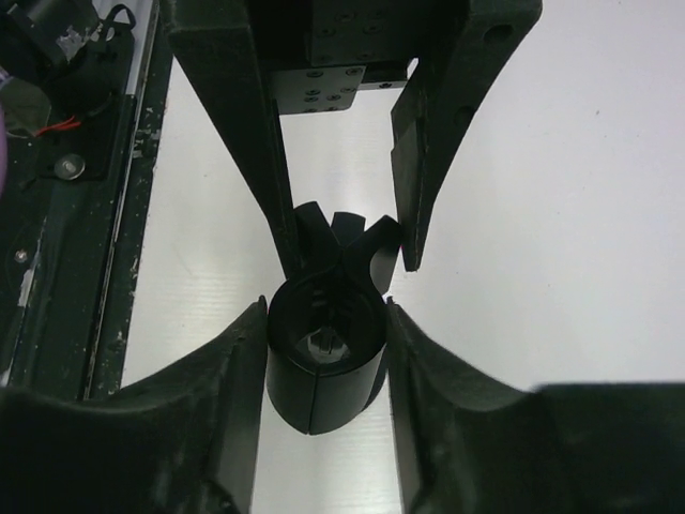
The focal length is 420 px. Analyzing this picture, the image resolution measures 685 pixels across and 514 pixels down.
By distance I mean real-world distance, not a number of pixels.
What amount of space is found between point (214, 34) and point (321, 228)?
0.099 meters

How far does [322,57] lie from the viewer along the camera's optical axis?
14.5 centimetres

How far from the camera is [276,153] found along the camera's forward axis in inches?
5.69

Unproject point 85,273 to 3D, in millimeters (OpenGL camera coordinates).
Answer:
(-251, -14, -402)

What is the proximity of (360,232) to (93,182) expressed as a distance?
0.362m

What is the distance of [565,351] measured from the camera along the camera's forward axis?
398 millimetres

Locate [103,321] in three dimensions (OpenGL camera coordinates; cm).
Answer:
(-22.7, -5.9, -39.1)

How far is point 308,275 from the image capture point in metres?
0.164

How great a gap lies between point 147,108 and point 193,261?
19.7 cm

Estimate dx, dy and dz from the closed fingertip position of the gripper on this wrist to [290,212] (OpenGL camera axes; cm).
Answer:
(-1.6, 3.8, -1.7)

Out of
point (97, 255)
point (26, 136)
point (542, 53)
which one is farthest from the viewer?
point (542, 53)

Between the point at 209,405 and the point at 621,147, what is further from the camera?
the point at 621,147

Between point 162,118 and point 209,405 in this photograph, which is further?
point 162,118

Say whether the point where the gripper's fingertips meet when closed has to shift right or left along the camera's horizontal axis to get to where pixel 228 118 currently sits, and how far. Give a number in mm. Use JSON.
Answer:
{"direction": "left", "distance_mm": 30}

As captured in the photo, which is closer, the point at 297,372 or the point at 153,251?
the point at 297,372

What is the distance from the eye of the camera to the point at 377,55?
0.484 ft

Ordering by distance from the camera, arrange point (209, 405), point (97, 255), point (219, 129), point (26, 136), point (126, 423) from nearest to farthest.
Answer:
point (126, 423), point (209, 405), point (219, 129), point (97, 255), point (26, 136)

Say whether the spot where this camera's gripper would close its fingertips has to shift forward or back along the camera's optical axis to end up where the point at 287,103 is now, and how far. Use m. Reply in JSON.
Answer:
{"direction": "forward", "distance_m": 0.035}

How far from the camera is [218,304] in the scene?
39.7 cm

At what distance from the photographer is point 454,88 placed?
5.29 inches

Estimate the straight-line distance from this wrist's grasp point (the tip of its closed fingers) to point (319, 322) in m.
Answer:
0.037

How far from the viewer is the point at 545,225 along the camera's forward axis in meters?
0.441

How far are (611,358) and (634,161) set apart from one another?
0.758 feet

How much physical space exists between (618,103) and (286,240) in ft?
1.681

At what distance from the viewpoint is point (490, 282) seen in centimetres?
41.7

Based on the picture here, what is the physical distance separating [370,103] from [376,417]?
337 millimetres

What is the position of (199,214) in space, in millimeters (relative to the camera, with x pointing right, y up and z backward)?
(-148, 45, -426)
